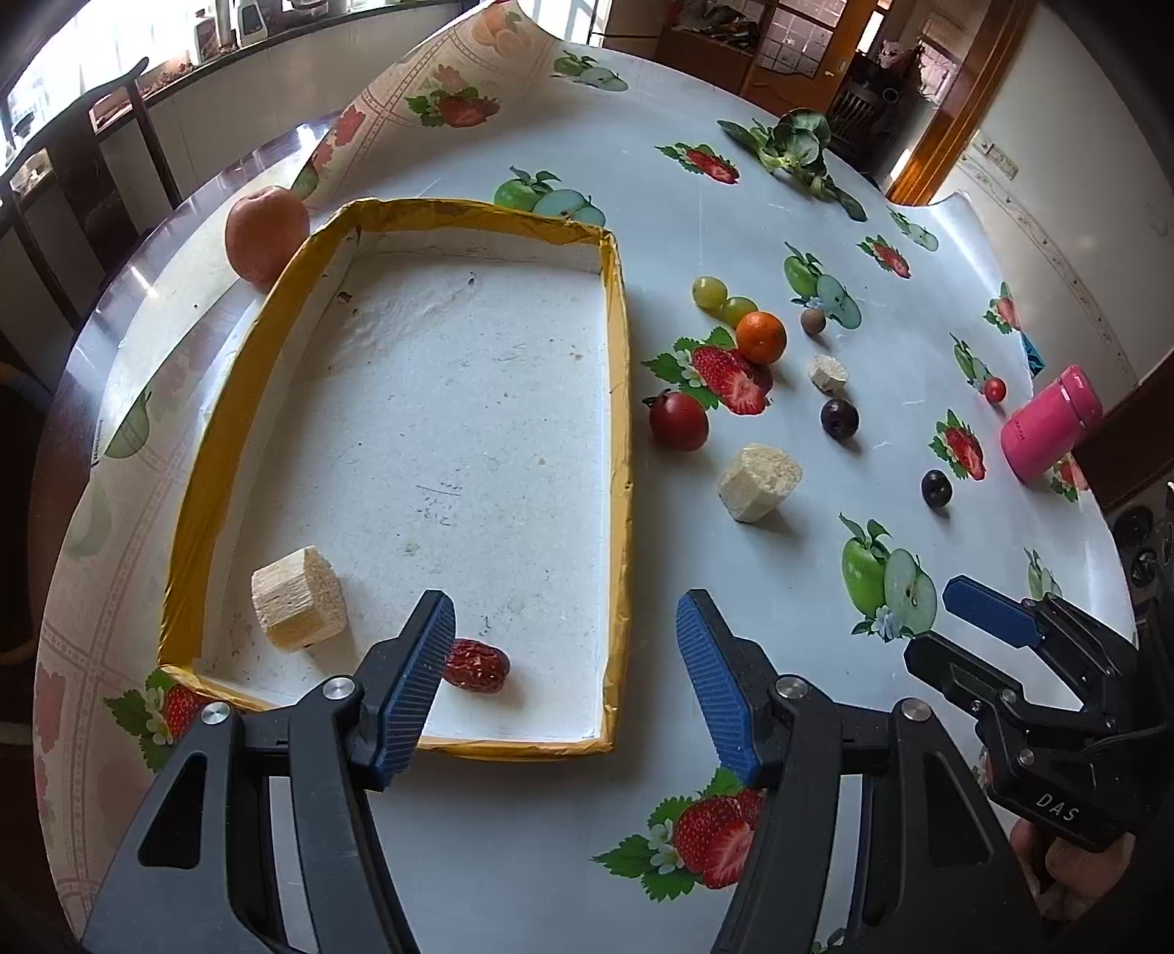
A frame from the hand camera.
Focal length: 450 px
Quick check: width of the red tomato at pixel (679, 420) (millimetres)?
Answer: 31 mm
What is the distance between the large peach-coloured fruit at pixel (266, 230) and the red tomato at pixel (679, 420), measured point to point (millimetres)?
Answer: 299 mm
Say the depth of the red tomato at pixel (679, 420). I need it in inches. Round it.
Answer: 9 in
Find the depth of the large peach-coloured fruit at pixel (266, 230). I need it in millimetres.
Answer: 226 mm
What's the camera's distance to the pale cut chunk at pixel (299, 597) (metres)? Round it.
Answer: 0.15 m
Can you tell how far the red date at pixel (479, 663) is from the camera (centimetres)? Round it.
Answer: 16 cm
